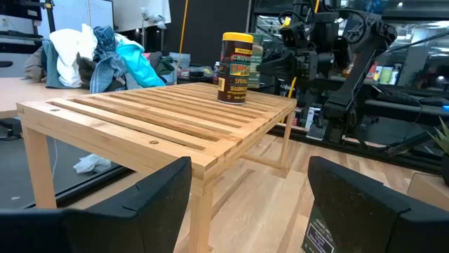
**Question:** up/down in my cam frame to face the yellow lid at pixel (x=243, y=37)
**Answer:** up

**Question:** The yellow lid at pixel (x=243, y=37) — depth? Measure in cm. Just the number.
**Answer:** 34.3

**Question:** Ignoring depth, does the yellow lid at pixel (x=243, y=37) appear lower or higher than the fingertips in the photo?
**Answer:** higher

